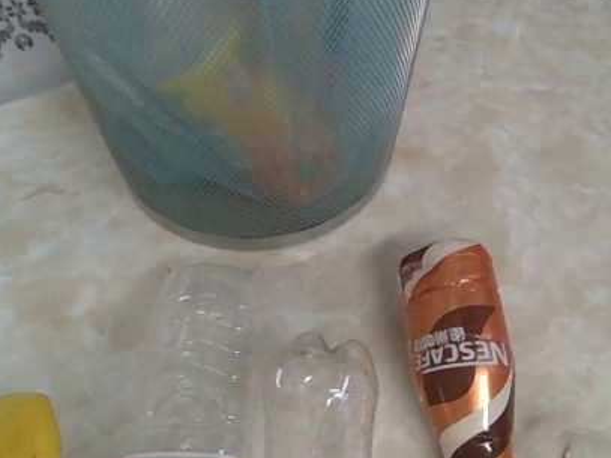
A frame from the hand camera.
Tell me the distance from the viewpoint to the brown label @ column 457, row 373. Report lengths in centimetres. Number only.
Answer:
30.5
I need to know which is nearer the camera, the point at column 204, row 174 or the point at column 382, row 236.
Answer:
point at column 204, row 174
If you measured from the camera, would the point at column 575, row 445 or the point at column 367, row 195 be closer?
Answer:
point at column 575, row 445
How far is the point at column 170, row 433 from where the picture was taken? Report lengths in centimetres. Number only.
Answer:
33.5
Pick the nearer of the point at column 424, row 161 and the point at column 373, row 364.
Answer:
point at column 373, row 364
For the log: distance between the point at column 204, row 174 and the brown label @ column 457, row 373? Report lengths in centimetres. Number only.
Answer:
18.4
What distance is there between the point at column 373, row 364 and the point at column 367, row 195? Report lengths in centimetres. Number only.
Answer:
12.6
